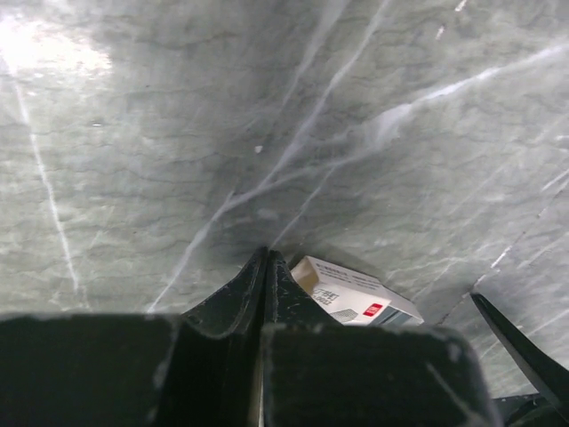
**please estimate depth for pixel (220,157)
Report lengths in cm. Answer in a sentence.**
From the viewpoint of this photo, pixel (220,157) is 11.7 cm away.

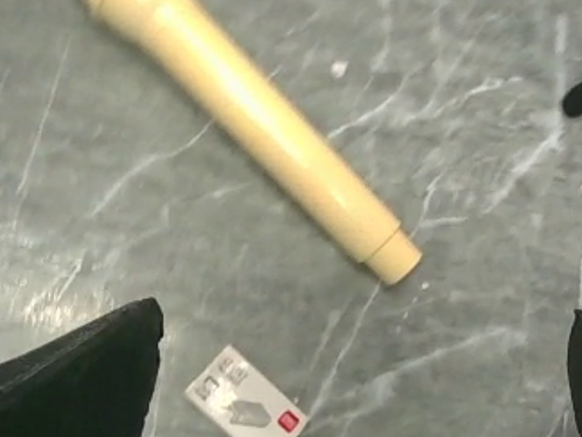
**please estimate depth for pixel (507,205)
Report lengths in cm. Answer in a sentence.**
From the viewpoint of this photo, pixel (507,205) is 41.3 cm away.

